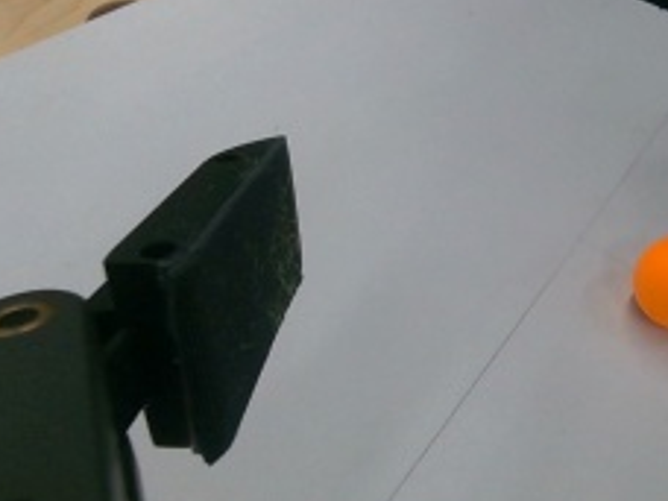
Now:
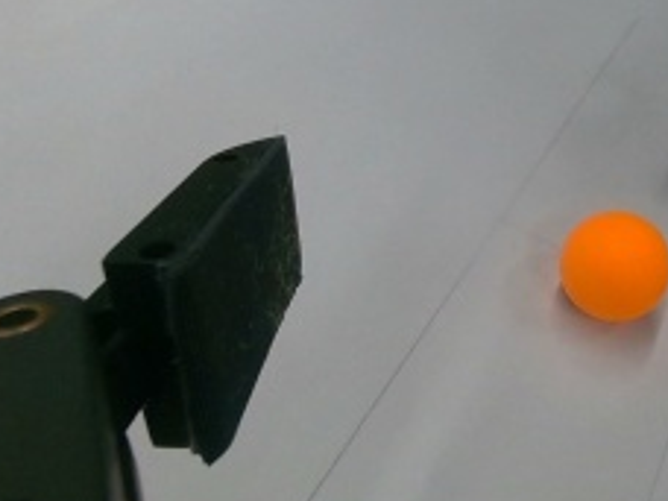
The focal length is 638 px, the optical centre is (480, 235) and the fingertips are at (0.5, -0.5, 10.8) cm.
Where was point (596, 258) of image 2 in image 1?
[664, 274]
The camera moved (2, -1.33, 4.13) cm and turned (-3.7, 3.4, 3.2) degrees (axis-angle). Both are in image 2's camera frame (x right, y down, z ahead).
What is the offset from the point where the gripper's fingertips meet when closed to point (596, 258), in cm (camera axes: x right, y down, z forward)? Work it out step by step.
Same point in image 1: (664, 274)
Lens distortion: small
Without the rotation = (664, 274) rotated by (3.7, -3.4, -3.2) degrees = (624, 223)
Parallax in y = 223 - 258 = -35 px
Pixels from centre = 223 - 235 = -12 px
Depth = (focal length · move down - pixels from centre · move ahead) / parallax = (638 · (-1.33) - (-12) · 4.13) / (-35) = (-848.54 - (-49.56)) / (-35) = -798.98 / (-35) = 22.8 cm
Right of the camera = (x - centre x) · depth / focal length = (596 - 480) · 22.8 / 638 = 4.1 cm
Down from the camera = (y - centre y) · depth / focal length = (258 - 235) · 22.8 / 638 = 0.8 cm
From the fingertips = (right, down, depth) - fingertips = (4.1, 0.8, 22.8) - (0.5, -0.5, 10.8) = (3.6, 1.3, 12.0) cm
If I closed now, would that point be between the fingertips? no
